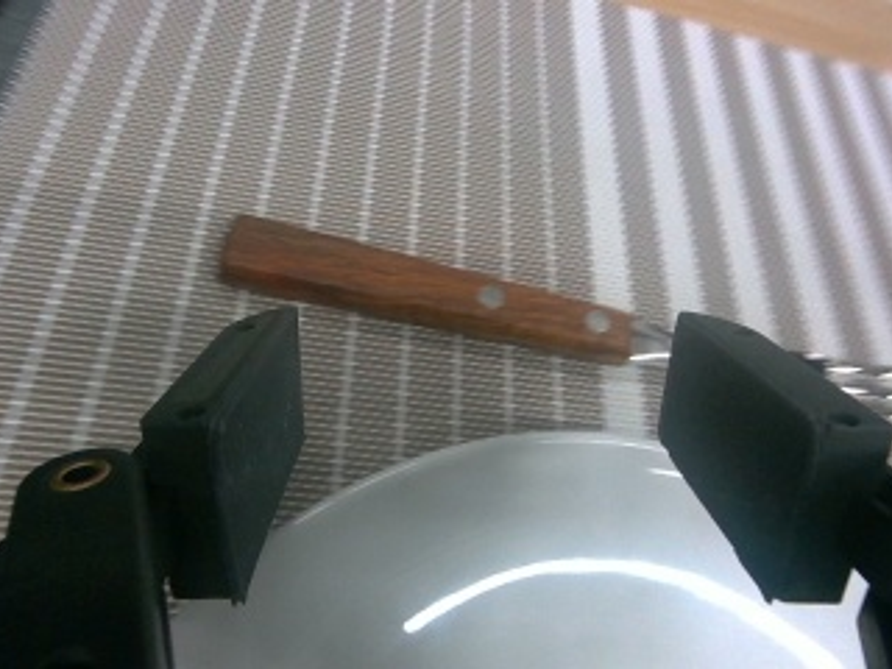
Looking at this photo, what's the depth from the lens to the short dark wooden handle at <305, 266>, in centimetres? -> I'd estimate 13 centimetres.
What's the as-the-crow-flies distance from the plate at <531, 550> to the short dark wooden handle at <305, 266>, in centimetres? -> Straight line: 8 centimetres.
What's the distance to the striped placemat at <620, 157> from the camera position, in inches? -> 7 inches, roughly.
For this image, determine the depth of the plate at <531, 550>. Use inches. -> That's 5 inches.
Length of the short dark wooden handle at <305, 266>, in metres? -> Roughly 0.10 metres at its longest.
